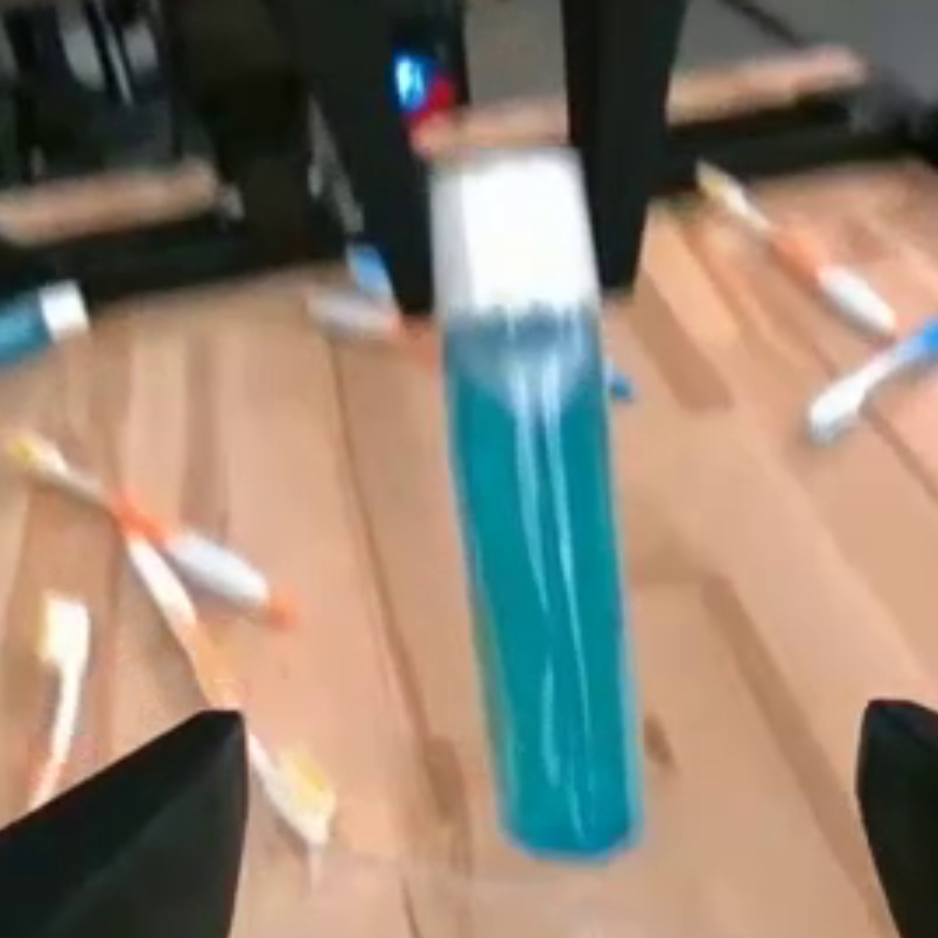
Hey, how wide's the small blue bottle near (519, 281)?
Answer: 19 mm
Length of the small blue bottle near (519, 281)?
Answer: 89 mm
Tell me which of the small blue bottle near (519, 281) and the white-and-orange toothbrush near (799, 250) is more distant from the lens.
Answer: The white-and-orange toothbrush
